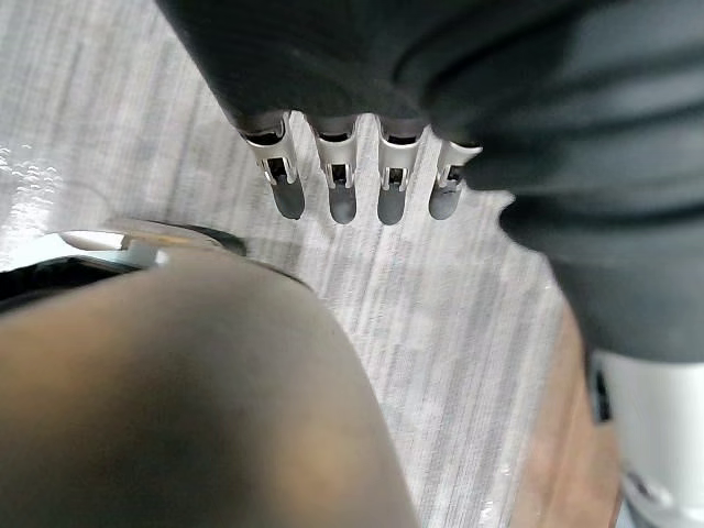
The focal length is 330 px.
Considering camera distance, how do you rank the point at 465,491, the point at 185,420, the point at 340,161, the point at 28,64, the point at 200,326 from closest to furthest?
the point at 185,420 < the point at 200,326 < the point at 340,161 < the point at 28,64 < the point at 465,491

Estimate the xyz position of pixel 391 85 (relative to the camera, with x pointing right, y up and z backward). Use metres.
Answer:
(0.005, 0.036, -0.063)

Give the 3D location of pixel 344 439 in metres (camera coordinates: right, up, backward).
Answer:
(-0.007, -0.062, -0.124)

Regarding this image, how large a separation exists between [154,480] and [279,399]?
0.145 ft

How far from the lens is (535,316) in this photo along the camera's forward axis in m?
0.668

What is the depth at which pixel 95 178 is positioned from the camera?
1.711ft

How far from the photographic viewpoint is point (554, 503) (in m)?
0.562

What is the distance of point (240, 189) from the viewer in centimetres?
55.4

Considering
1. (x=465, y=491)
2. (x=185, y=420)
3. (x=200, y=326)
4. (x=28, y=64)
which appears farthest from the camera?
(x=465, y=491)

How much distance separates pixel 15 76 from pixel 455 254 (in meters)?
0.768

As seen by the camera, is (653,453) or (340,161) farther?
(340,161)

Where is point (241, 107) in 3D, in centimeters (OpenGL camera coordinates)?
(-3.1, 4.3, -8.6)

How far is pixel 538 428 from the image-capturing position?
63.2 cm

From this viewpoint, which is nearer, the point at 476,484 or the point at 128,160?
the point at 128,160

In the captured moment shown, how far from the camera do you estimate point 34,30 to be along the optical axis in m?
0.492

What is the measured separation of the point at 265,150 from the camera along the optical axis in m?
0.121

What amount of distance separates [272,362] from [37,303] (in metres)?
0.090

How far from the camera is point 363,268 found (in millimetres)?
597

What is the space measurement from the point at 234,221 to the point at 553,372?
64.0 centimetres

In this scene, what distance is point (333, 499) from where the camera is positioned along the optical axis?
10.0 centimetres

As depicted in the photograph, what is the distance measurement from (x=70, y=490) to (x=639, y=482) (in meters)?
0.125

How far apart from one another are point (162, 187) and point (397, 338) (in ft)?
1.557

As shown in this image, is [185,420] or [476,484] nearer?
[185,420]
